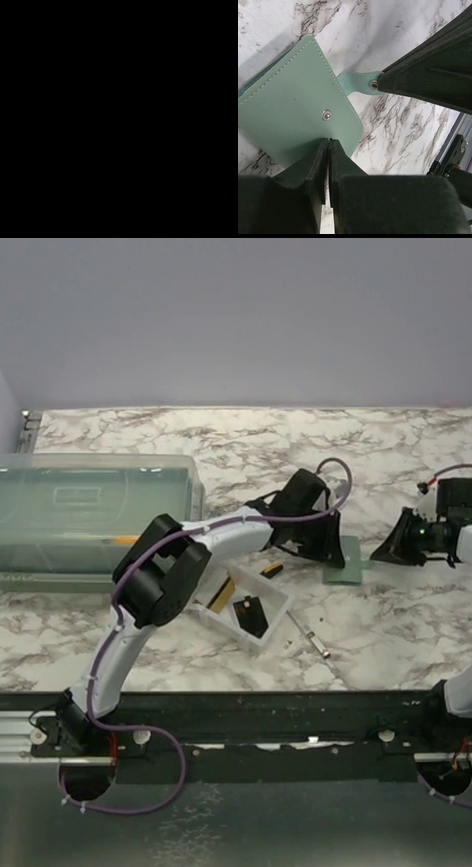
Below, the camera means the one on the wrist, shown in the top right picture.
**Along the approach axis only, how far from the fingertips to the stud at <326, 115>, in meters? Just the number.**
0.013

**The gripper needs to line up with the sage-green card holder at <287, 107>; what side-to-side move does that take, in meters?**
0.025 to the left

